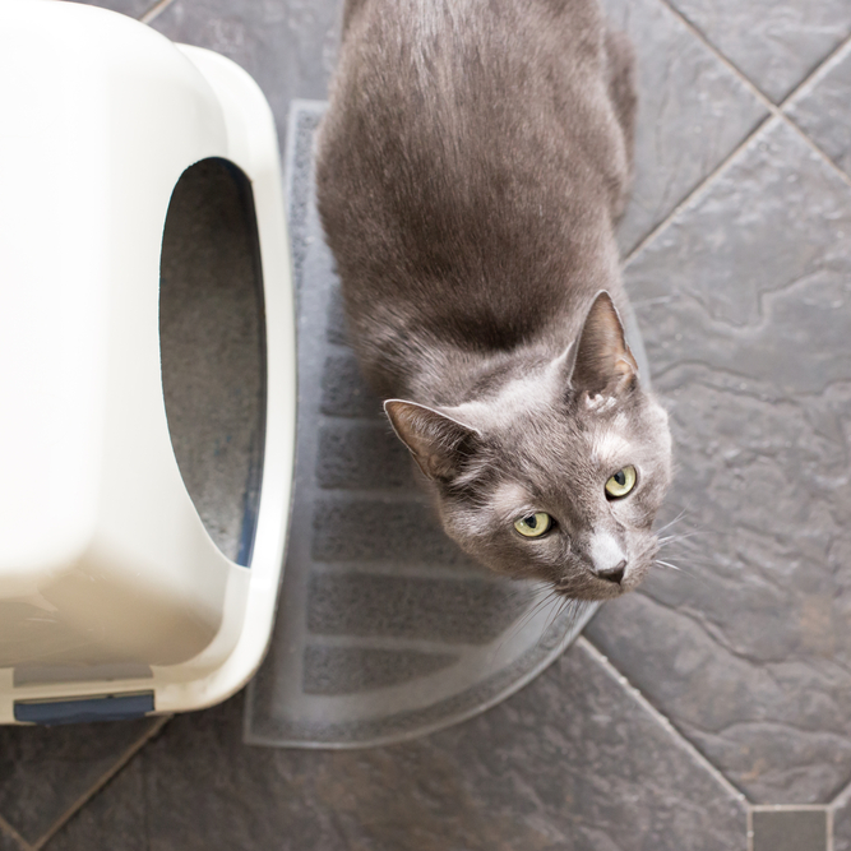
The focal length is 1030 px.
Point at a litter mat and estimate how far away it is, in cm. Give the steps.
Pixel: (378, 550)
Edge pixels: (291, 111), (414, 734)
Size in pixels = √((414 - 291)² + (734 - 111)²) = 635 px
Actual size ≈ 40.0 cm
Distance = focal length · actual size / size in pixels = 1030 · 40.0 / 635 = 64.9 cm
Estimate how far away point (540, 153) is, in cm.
51.9
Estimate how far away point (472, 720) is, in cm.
64.6
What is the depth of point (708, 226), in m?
0.68
